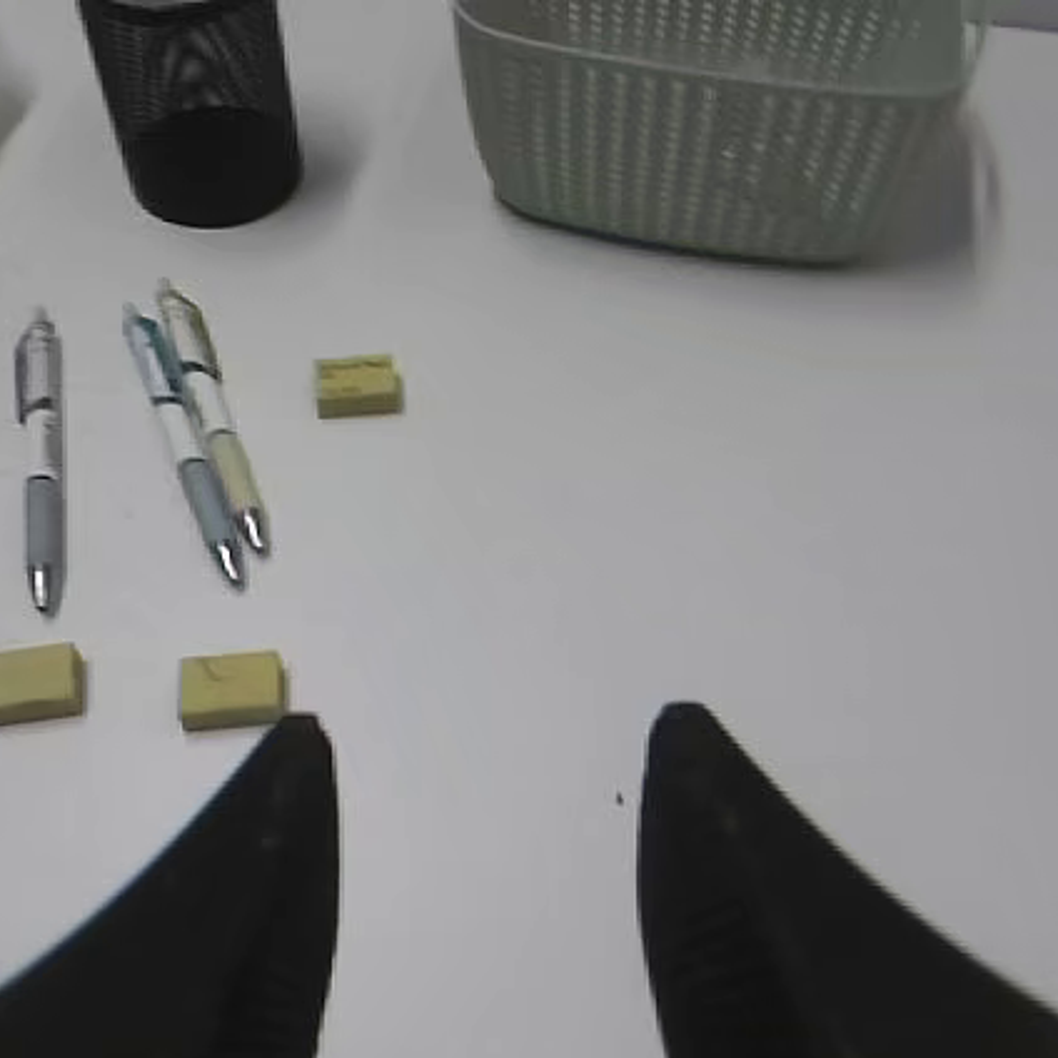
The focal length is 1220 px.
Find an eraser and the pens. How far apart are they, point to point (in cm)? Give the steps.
Eraser: pixel (230, 692), depth ≈ 37.6 cm
Pens: pixel (188, 442), depth ≈ 44.0 cm
Gap in the image plane ≈ 8.7 cm
Depth gap = 44.0 - 37.6 = 6.4 cm
Straight-line distance = √(gap in the image plane² + depth gap²) = √(8.7² + 6.4²) = 10.8 cm
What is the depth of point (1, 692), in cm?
37.5
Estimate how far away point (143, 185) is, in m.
0.514
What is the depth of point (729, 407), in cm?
46.2
